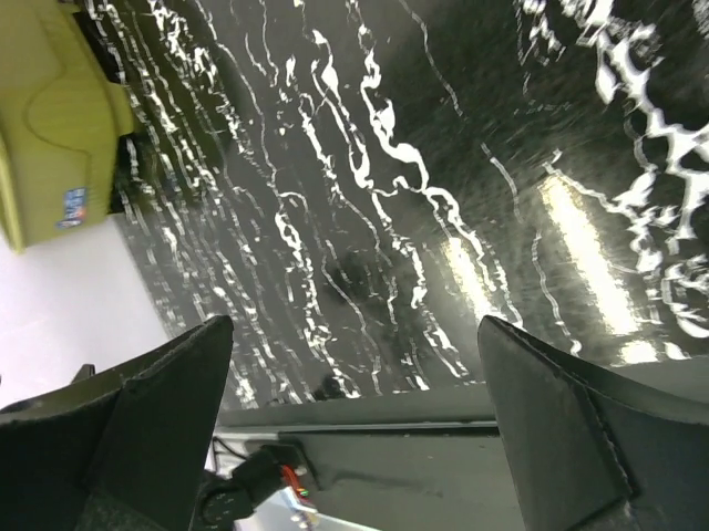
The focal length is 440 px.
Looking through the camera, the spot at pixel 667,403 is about 8 cm away.
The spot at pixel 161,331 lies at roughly 87 cm from the camera.
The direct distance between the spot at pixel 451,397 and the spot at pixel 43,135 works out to 58 cm.
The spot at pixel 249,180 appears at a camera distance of 45 cm.
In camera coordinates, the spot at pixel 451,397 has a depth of 35 cm.
